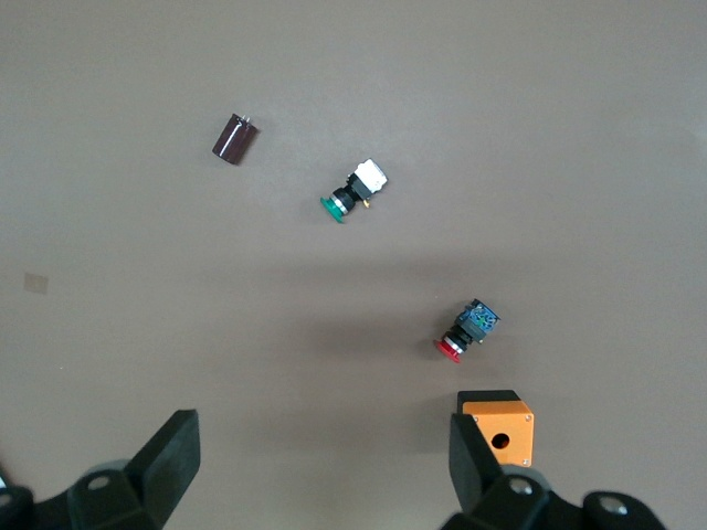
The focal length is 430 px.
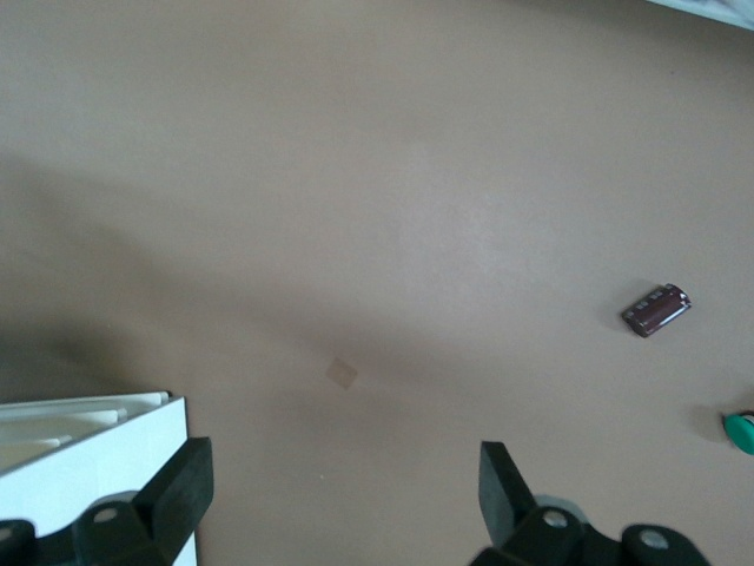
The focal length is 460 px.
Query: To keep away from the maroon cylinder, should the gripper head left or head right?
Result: left
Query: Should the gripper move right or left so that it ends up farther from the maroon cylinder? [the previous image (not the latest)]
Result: right
